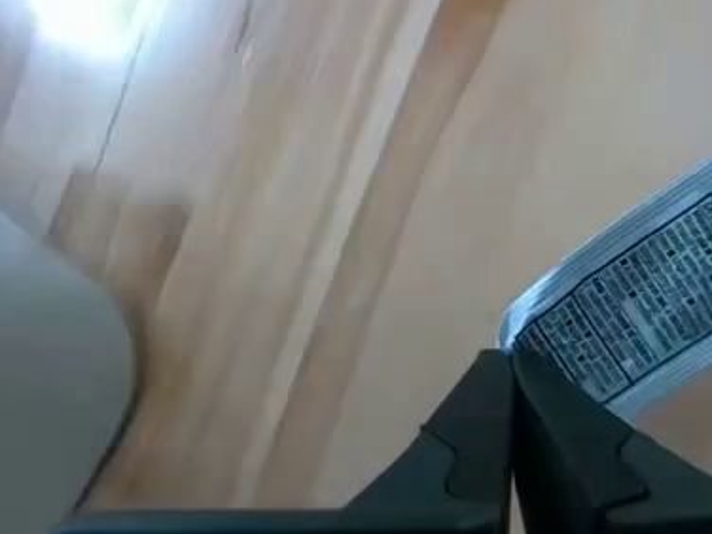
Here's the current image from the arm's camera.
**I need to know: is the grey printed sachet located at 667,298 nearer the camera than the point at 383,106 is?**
yes

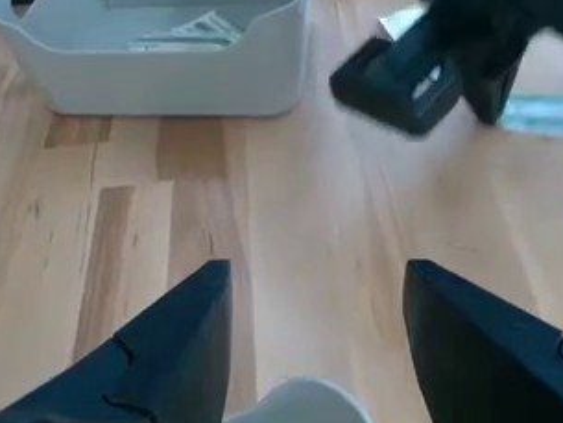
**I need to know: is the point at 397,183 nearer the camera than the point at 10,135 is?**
yes

